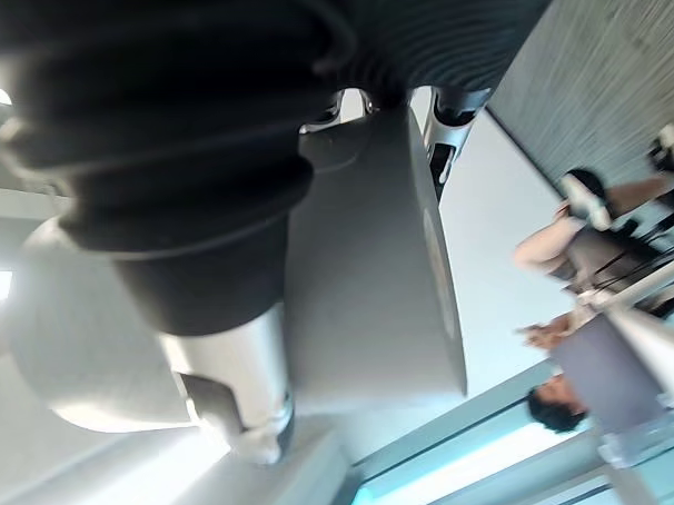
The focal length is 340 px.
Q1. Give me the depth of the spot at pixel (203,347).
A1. 0.08 m.

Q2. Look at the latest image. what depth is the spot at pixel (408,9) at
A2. 0.04 m.

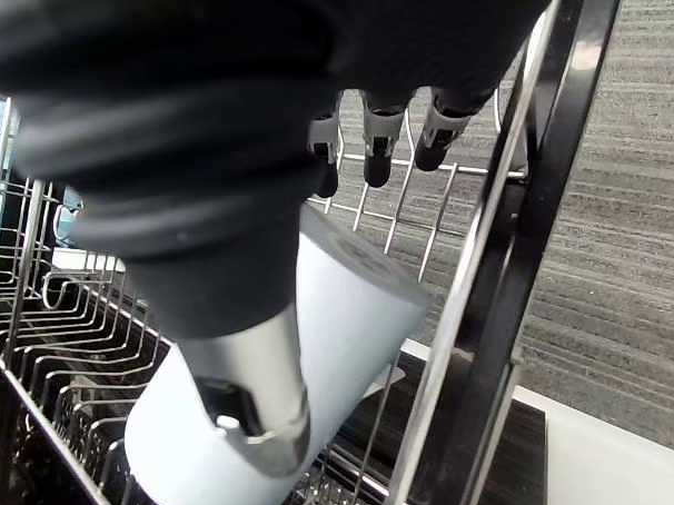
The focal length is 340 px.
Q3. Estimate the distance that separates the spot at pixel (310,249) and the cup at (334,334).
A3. 0.03 m.

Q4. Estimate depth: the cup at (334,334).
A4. 0.11 m.

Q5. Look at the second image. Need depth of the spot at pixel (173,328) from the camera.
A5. 0.07 m.

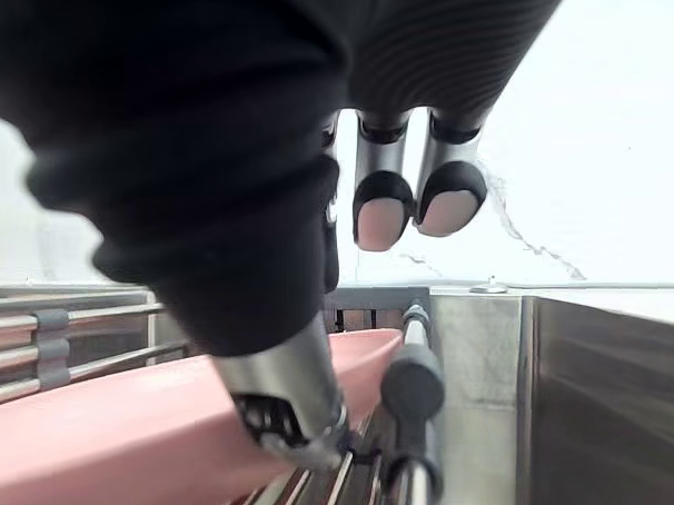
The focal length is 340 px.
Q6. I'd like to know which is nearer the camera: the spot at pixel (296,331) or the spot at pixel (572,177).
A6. The spot at pixel (296,331).

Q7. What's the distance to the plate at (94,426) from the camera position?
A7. 0.08 m.

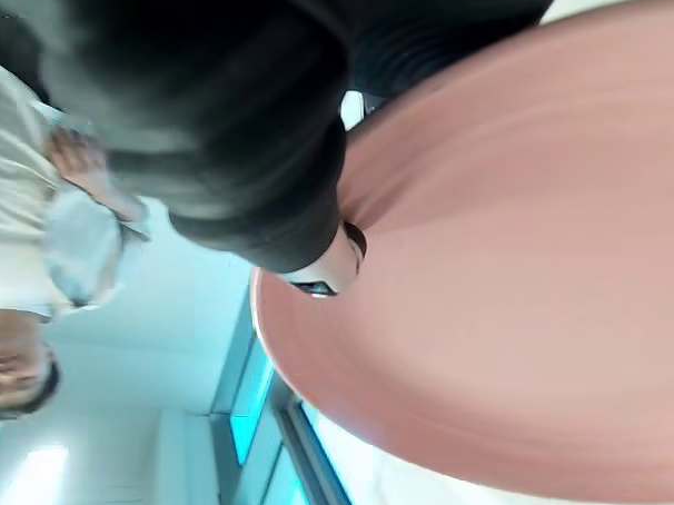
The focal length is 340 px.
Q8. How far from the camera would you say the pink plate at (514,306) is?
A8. 0.16 m.

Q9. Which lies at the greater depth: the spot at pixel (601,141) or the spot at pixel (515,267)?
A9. The spot at pixel (515,267).

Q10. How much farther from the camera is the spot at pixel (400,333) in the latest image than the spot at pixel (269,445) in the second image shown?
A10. 0.08 m.

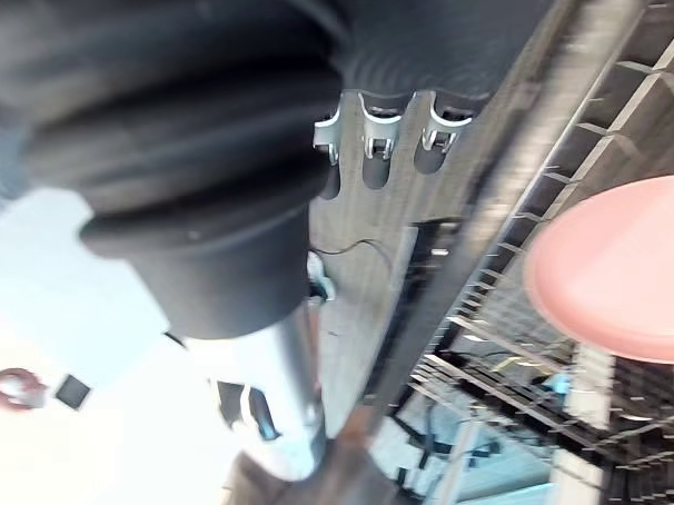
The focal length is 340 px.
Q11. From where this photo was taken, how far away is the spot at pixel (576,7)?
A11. 0.19 m.

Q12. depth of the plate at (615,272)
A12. 0.30 m.

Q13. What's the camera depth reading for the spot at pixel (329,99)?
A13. 0.06 m.

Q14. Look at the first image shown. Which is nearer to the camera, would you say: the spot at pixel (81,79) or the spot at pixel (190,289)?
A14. The spot at pixel (81,79).

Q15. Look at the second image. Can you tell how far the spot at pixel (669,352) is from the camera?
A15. 0.47 m.

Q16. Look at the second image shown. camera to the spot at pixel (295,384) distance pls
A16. 0.08 m.

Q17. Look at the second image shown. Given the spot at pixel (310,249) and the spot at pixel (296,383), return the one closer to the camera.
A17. The spot at pixel (296,383).

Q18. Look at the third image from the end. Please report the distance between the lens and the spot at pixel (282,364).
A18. 0.07 m.

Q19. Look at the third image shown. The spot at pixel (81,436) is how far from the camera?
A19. 0.07 m.

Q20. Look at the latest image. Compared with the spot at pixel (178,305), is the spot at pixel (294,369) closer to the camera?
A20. No.

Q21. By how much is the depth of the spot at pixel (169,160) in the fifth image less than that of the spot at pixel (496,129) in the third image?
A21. 0.37 m.

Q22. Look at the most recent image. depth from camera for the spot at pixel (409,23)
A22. 0.07 m.

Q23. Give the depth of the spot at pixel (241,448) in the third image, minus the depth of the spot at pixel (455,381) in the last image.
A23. -0.51 m.

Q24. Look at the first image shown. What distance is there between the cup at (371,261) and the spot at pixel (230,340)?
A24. 0.04 m.

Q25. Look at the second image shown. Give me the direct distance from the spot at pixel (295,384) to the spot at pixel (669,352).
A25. 0.63 m.

